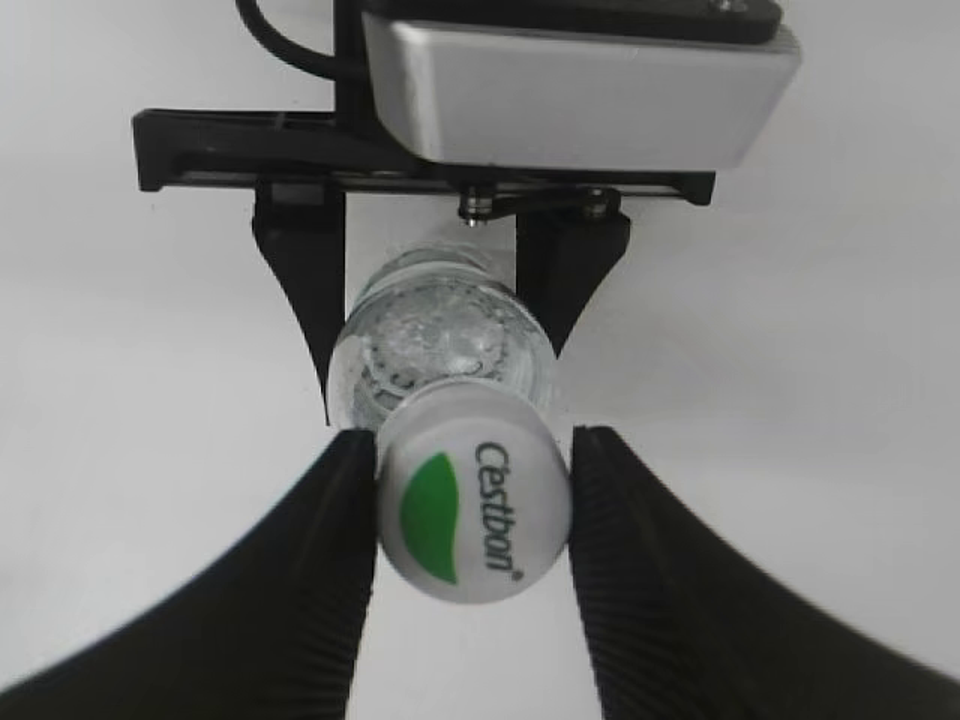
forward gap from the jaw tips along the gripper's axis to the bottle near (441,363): 3.8 cm.
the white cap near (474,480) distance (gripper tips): 1.8 cm.
